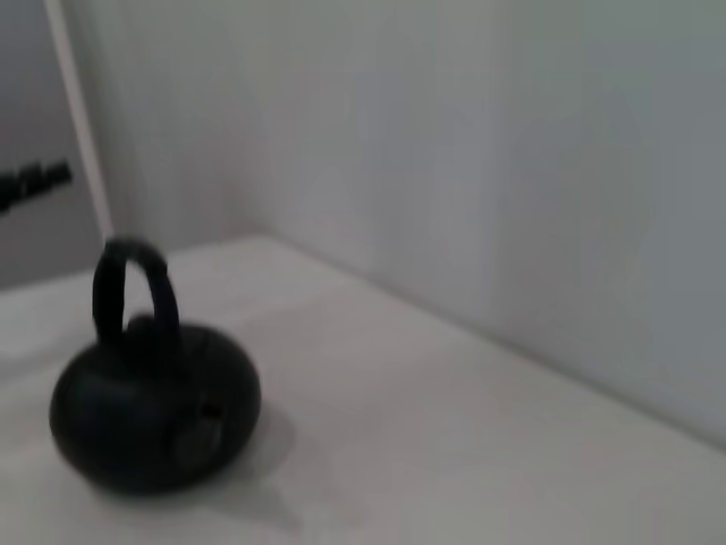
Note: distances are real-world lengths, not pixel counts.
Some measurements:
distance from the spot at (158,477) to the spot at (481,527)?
19.0 cm
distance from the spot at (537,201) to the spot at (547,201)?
1.0 cm
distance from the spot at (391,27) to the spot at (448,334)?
26.7 cm
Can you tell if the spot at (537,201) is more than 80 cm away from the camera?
no
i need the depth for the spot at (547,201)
50.1 cm
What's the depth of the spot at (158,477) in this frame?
40.8 cm
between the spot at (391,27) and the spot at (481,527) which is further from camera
the spot at (391,27)
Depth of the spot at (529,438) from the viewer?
46.3 cm
